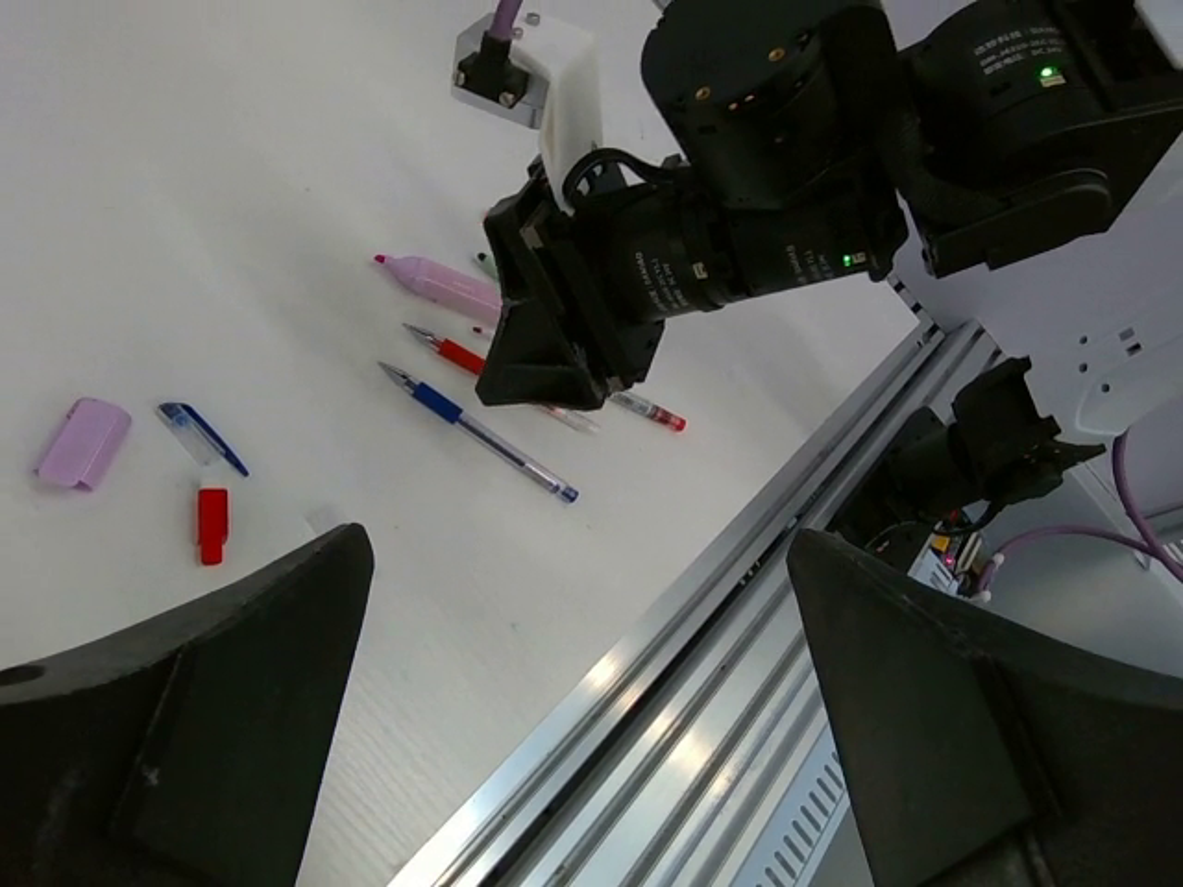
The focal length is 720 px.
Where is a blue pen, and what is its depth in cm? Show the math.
Position in the image: (450, 411)
Opposite edges: (379, 362), (575, 499)
Span in pixels = sqrt((575 - 379)^2 + (499 - 362)^2) = 239 px
Actual span: about 13.7 cm
Distance = focal length * actual span / span in pixels = 720 * 13.7 / 239 = 41.3 cm
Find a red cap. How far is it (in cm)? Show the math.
Position in the image: (211, 499)
Opposite edges: (212, 490), (212, 564)
Span in pixels = 564 - 490 = 74 px
Actual span: about 3.3 cm
Distance = focal length * actual span / span in pixels = 720 * 3.3 / 74 = 32.1 cm
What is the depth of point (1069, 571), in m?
0.67
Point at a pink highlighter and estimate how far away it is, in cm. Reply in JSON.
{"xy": [433, 281], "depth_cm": 43.9}
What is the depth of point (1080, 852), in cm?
6.6
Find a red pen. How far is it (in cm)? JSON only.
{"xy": [453, 352], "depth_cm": 43.1}
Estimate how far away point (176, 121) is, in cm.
41.1
